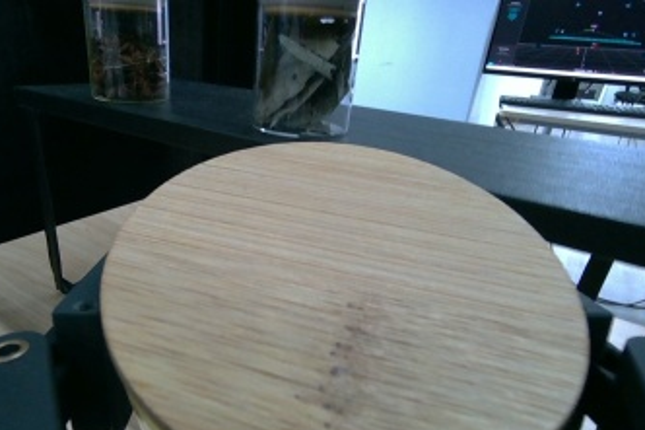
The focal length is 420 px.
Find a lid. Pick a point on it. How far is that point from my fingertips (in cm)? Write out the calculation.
Where the fingertips would meet: at (302, 257), depth ≈ 11.2 cm
Lid: at (344, 300), depth ≈ 6.7 cm
Forward = object depth - fingertip depth = 6.7 - 11.2 = -4.5 cm
Right of the fingertips ≈ 0.3 cm
Down from the fingertips ≈ 0.4 cm
Straight-line distance = sqrt(forward^2 + right^2 + down^2) = sqrt((-4.5)^2 + 0.3^2 + 0.4^2) = 4.5 cm
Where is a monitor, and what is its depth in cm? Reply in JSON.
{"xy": [587, 34], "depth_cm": 146.6}
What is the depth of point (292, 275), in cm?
7.1
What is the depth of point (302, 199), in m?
0.09
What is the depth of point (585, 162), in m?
0.24
